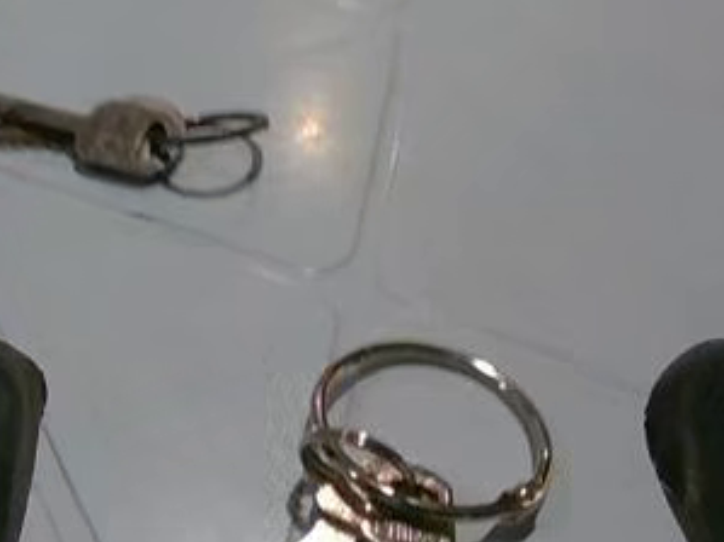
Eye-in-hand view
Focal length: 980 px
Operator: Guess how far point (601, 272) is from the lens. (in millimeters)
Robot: 213
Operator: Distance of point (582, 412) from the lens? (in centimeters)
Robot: 18.2
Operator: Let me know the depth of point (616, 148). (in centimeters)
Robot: 24.8
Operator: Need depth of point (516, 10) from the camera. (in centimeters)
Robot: 29.4
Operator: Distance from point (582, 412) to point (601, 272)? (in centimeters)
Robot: 4.1
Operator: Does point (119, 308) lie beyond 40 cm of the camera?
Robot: No.
